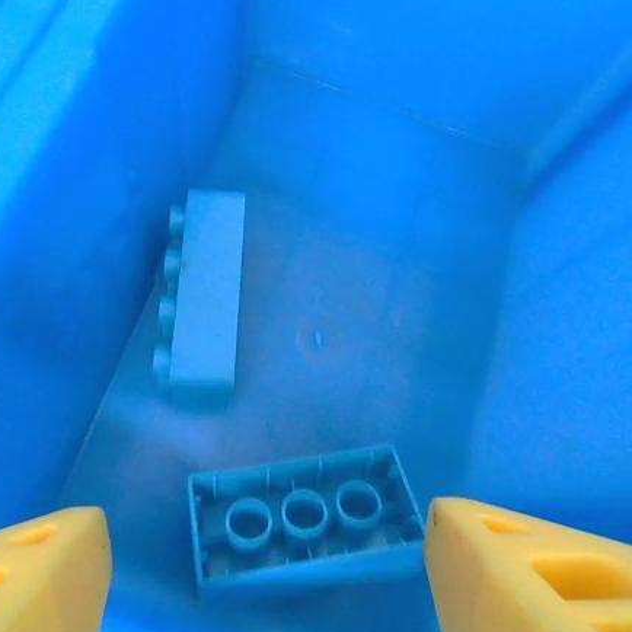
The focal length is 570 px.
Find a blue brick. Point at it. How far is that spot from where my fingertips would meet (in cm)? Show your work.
Where the fingertips would meet: at (267, 529), depth ≈ 9.3 cm
Blue brick: at (290, 527), depth ≈ 15.6 cm
Ahead = object depth - fingertip depth = 15.6 - 9.3 = 6.3 cm
Right of the fingertips ≈ 0.7 cm
Down from the fingertips ≈ 2.4 cm
Distance = √(ahead² + right² + down²) = √(6.3² + 0.7² + 2.4²) = 6.8 cm
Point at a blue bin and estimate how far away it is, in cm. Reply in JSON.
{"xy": [471, 152], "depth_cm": 23.7}
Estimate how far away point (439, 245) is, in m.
0.223
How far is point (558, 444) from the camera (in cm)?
15.4
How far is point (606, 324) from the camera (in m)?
0.152
